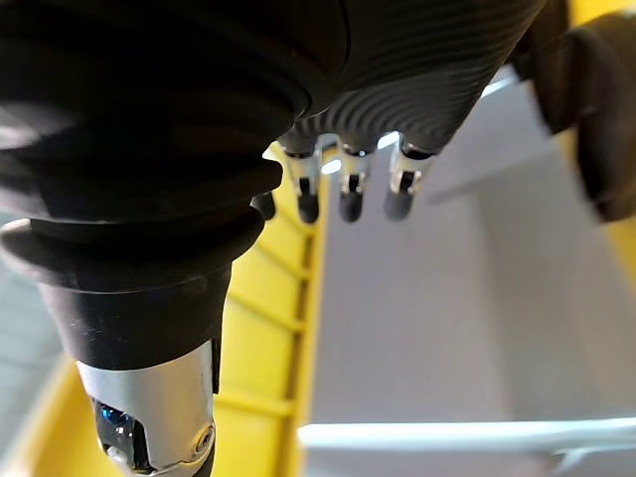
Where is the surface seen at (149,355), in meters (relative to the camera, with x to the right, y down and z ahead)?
(-0.038, 0.024, 0.070)

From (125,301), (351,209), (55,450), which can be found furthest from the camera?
(351,209)

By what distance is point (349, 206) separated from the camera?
0.19m

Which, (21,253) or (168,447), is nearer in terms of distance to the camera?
(21,253)

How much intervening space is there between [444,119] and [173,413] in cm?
11.5

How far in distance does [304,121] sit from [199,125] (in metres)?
0.06

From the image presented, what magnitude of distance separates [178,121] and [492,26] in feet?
0.21

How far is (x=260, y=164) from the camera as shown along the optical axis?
0.06 meters

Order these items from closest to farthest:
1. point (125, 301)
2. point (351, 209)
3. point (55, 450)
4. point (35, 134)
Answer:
point (35, 134) → point (125, 301) → point (55, 450) → point (351, 209)

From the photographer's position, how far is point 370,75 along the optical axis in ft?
0.22

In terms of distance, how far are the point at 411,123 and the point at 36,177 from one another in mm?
94

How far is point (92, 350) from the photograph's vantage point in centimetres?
6.6

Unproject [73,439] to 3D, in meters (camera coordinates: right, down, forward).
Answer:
(-0.109, 0.086, 0.135)

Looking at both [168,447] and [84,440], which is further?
[84,440]

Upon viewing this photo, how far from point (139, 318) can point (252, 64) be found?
54 mm

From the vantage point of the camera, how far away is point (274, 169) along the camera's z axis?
0.07 m

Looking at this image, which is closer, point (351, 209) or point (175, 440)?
point (175, 440)

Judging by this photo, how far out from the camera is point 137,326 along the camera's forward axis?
0.07 meters

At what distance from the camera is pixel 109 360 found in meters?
0.07

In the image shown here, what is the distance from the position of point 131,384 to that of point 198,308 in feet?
0.08

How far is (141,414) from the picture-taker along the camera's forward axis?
0.08 meters

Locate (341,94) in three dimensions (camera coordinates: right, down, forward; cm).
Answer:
(0.7, -3.8, 7.3)

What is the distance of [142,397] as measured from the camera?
0.07 m
